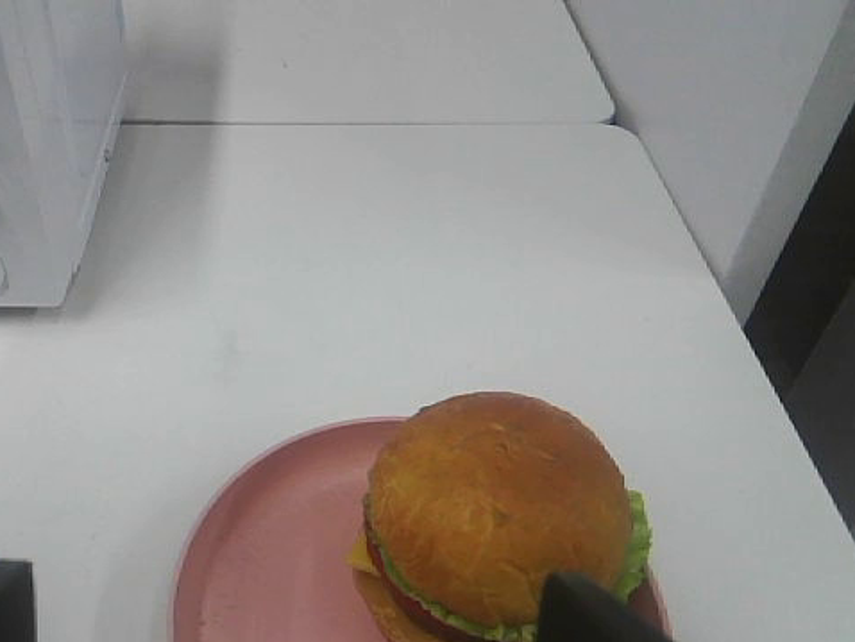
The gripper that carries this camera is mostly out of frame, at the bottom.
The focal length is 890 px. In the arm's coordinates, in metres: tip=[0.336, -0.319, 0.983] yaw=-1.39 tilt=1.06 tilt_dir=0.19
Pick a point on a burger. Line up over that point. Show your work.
Burger: pixel (496, 519)
Where the gripper would land: below the picture
Error right in the picture: about 0.075 m
Error up in the picture: about 0.117 m
Picture right, in the arm's axes = (cos(yaw), sin(yaw)) = (cos(-1.39), sin(-1.39)) = (0.180, -0.984)
Picture up, in the arm's axes = (-sin(yaw), cos(yaw)) = (0.984, 0.180)
Move = error right * picture right + error up * picture up = 0.075 * (0.180, -0.984) + 0.117 * (0.984, 0.180) = (0.129, -0.053) m
Goal = tip + move = (0.336, -0.319) + (0.129, -0.053) = (0.465, -0.372) m
Length of the move = sqrt(0.129^2 + (-0.053)^2) = 0.139 m
Lined up before the move (within 0.02 m)? 0.139 >= 0.02, so no
